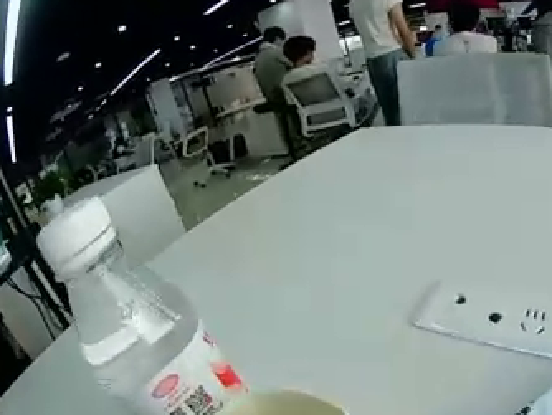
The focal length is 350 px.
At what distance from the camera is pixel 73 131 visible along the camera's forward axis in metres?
5.286

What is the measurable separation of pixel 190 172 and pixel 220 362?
5063 millimetres

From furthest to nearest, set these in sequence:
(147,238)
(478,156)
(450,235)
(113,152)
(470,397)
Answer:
(113,152)
(147,238)
(478,156)
(450,235)
(470,397)

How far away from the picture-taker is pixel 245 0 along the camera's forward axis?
204.17 inches

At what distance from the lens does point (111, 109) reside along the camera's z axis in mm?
5560

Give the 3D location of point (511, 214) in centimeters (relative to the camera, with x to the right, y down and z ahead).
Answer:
(26.4, -0.2, 33.4)

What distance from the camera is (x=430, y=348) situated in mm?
216

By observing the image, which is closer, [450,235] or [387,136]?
[450,235]

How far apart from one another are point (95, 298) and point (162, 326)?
31 millimetres

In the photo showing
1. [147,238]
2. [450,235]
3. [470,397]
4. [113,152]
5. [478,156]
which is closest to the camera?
[470,397]

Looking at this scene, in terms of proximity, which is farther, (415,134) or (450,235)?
(415,134)

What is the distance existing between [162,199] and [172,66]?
465.8 centimetres

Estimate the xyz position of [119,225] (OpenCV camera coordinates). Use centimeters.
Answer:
(-86.6, 6.5, 180.4)

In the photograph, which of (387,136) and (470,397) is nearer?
(470,397)

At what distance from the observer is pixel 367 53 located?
2.052m

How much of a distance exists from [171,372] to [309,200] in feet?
1.466

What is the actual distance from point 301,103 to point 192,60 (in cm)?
386.6

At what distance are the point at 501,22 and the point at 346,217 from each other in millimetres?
5207

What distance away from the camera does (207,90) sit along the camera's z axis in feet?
18.542

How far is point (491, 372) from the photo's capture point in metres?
0.175

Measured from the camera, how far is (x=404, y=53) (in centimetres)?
194.4

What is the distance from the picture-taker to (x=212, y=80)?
554.5 centimetres

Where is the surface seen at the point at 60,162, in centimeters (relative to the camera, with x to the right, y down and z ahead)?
(-370.8, -92.6, 516.3)
